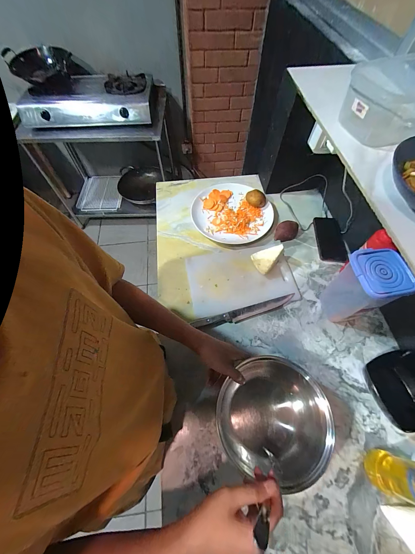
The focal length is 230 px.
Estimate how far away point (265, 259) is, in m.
0.620
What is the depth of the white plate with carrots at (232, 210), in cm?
76.3
